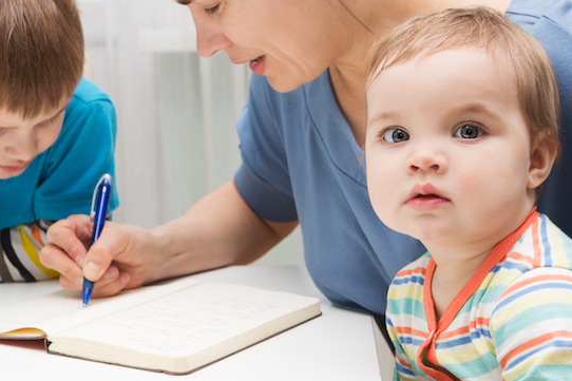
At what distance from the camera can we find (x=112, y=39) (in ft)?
6.74

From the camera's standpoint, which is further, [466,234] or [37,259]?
[37,259]

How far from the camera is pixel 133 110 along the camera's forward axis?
2074 millimetres

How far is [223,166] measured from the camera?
2091 millimetres

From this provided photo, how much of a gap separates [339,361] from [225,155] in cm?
132

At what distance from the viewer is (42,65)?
41.7 inches

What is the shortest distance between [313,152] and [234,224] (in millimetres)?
223

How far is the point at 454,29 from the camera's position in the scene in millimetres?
747

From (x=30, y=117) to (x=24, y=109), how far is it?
0.02 metres

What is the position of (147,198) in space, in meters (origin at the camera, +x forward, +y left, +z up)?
(2.11, 0.34, -0.02)

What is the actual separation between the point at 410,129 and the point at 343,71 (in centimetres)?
36

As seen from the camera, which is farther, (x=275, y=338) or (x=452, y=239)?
(x=275, y=338)

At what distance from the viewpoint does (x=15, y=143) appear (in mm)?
1095

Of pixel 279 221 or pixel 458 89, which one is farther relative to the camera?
pixel 279 221

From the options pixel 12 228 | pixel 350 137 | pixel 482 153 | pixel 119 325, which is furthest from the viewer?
pixel 12 228

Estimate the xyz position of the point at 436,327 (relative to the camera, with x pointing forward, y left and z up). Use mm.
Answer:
(750, -126, -116)

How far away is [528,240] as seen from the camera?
2.36 ft

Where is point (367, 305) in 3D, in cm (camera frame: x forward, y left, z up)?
(103, -9, -13)

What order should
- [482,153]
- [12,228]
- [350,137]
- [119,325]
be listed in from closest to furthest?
[482,153]
[119,325]
[350,137]
[12,228]

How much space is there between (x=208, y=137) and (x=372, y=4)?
43.0 inches

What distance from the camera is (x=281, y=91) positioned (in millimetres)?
1037

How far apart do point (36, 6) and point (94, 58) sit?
1.04 metres

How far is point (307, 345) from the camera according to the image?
855 mm
